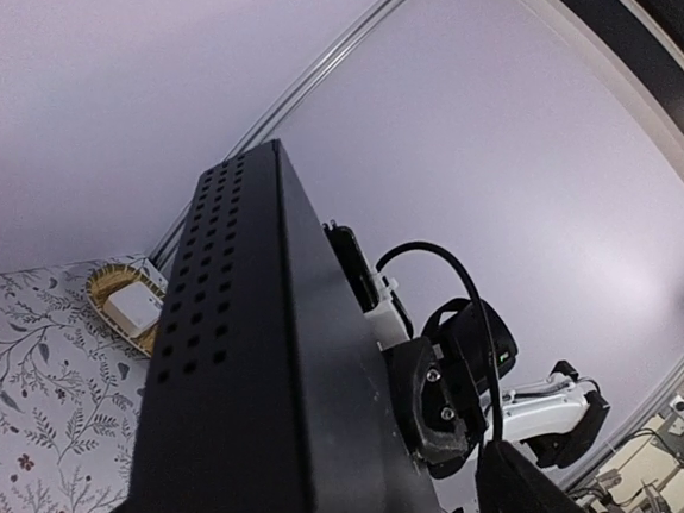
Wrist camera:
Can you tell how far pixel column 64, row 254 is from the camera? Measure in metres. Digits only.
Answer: 0.526
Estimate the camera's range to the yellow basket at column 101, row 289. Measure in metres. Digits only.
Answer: 0.533
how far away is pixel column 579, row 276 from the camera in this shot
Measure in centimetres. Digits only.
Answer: 72.7
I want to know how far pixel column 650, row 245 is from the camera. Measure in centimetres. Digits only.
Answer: 69.8
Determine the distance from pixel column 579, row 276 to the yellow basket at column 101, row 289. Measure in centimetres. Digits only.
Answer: 86.4
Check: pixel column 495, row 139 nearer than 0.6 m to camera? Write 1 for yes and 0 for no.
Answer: 0
